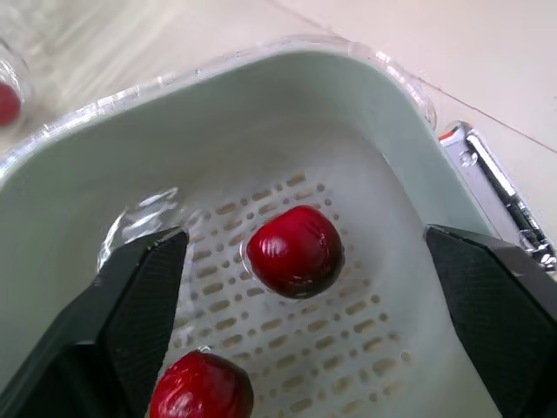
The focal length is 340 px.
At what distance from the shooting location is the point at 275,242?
123 millimetres

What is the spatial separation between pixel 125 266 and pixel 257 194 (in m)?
0.089

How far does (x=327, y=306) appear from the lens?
13.9 cm

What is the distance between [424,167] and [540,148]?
0.110m

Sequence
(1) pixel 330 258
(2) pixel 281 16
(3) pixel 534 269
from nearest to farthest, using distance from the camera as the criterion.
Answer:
1. (3) pixel 534 269
2. (1) pixel 330 258
3. (2) pixel 281 16

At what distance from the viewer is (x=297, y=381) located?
134mm

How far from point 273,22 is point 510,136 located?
5.95 inches

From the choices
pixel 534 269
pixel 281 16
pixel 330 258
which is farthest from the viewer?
pixel 281 16

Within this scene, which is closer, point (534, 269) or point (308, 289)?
point (534, 269)

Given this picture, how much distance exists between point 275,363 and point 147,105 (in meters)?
0.108

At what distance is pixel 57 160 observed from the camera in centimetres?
11.5

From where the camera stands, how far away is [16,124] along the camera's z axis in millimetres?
200

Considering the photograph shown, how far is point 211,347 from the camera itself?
0.463 feet

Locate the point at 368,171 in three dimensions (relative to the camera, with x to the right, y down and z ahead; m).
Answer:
(0.035, -0.015, 0.135)

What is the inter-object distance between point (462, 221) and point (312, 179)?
0.067 meters

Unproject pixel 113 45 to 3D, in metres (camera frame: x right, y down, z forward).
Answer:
(-0.108, -0.107, 0.219)

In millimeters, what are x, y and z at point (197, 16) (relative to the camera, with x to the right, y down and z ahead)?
(-54, -126, 220)

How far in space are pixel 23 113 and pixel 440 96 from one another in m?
0.243

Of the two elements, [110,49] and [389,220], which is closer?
[389,220]

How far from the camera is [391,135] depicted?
11.3 cm

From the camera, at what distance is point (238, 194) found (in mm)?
154

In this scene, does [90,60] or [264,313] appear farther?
[90,60]

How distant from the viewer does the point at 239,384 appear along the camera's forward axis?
4.64 inches
